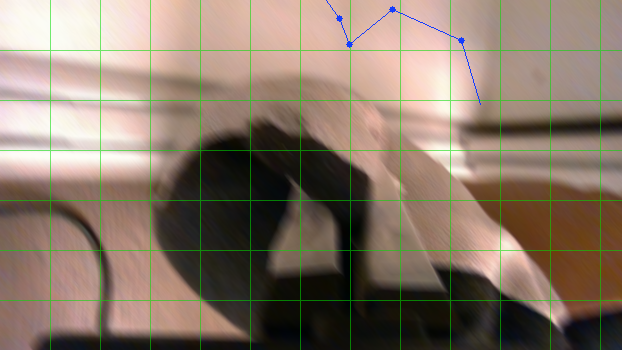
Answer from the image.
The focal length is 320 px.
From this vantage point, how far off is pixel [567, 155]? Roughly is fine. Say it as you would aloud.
forty-five centimetres

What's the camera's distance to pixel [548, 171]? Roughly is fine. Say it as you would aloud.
forty-seven centimetres

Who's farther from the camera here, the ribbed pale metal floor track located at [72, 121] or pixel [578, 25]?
pixel [578, 25]

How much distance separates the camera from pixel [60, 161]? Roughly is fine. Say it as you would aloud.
thirty-five centimetres

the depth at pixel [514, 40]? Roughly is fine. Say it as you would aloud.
fifty-two centimetres

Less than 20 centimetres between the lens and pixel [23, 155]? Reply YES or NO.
NO

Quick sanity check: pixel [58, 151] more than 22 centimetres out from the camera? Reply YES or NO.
YES

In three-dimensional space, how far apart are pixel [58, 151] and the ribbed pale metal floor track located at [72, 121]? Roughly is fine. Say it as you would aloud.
four centimetres

